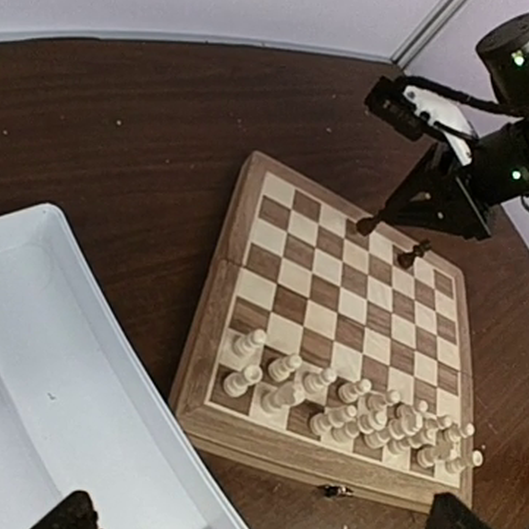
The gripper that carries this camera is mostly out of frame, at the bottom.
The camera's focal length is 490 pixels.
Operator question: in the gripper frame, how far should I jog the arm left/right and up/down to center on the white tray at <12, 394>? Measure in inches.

The in-plane displacement from the gripper axis to the white tray at <12, 394> amounts to 6.3 in to the left and 4.1 in down.

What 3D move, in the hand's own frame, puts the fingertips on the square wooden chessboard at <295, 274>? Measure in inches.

The gripper should go 1.1 in to the right, 3.7 in down and 12.5 in forward.

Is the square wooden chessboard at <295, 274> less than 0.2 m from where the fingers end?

No.

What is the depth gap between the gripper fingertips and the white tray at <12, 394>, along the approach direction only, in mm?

Close to 158 mm.

